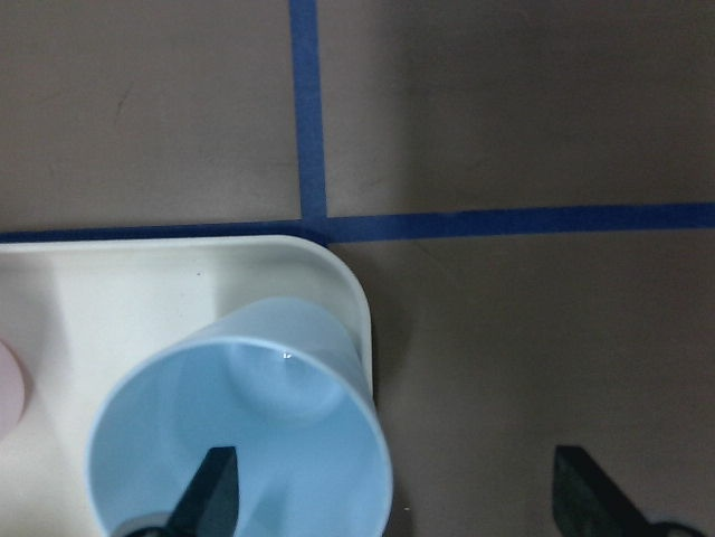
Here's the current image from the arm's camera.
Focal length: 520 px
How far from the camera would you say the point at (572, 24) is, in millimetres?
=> About 185 mm.
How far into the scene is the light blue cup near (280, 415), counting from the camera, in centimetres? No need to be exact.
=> About 21 cm.
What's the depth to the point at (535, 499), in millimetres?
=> About 223 mm.
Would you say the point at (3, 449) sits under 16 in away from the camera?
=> Yes.
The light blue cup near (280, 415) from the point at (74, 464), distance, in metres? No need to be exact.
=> About 0.09 m.
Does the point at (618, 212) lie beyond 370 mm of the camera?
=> No.
